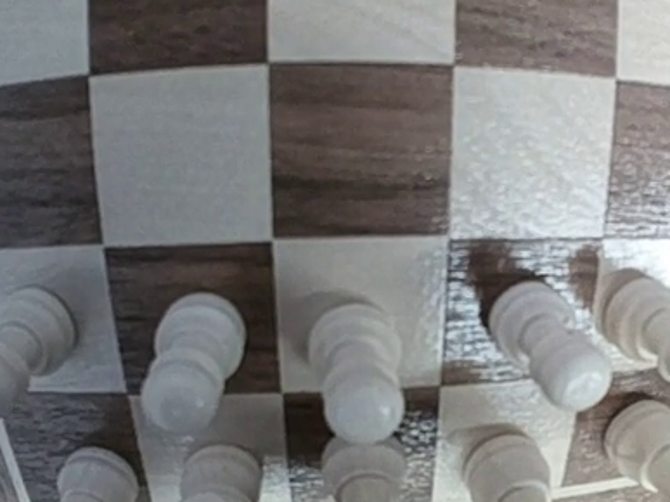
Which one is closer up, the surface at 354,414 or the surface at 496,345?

the surface at 354,414

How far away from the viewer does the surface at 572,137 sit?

approximately 9.7 centimeters

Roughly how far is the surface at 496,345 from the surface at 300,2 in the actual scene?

approximately 7.0 centimeters

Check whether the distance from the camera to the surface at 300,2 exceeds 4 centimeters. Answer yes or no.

yes

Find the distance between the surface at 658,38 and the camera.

approximately 9.2 centimeters

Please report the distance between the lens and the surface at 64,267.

approximately 9.9 centimeters

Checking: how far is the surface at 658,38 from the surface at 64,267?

approximately 11.7 centimeters

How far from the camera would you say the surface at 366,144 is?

approximately 9.6 centimeters

